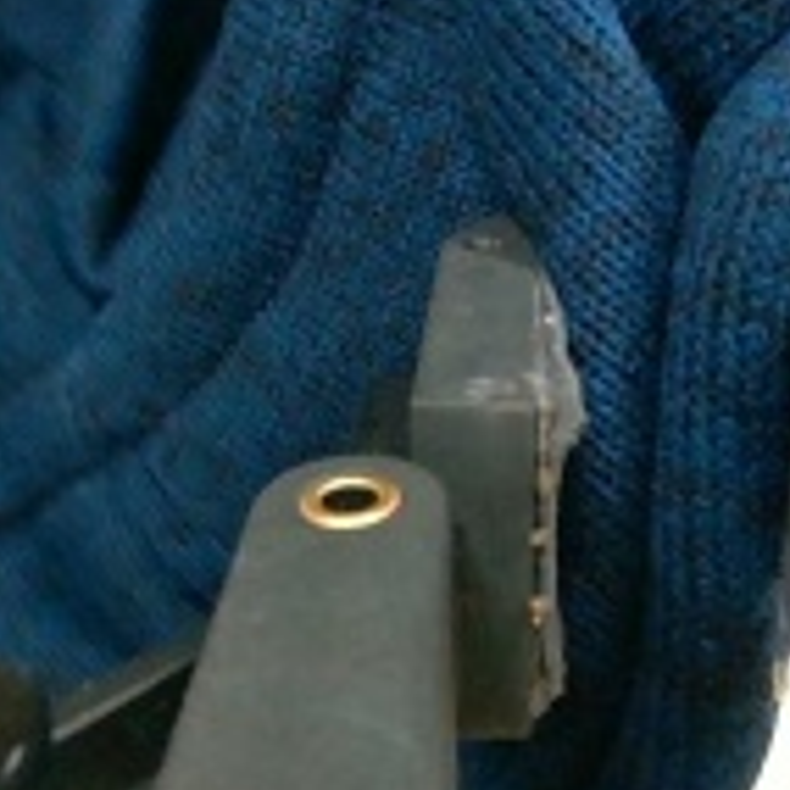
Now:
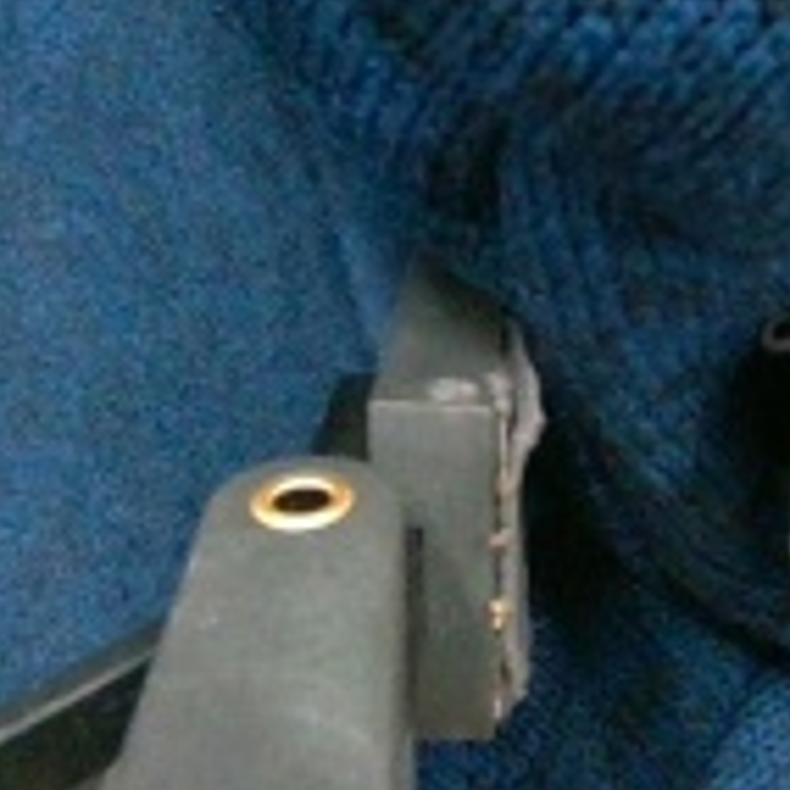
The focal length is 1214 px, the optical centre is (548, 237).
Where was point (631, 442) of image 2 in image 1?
moved
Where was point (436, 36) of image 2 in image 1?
moved
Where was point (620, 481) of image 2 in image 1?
moved
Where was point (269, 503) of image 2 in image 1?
on the gripper
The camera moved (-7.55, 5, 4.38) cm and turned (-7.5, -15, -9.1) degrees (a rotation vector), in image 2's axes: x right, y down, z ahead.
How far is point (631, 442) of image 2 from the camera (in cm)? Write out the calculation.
In image 1: it moved, so can't triangulate
Depth by eye ≈ 9.0 cm
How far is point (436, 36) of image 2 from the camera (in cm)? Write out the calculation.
In image 1: it moved, so can't triangulate
Depth by eye ≈ 7.2 cm
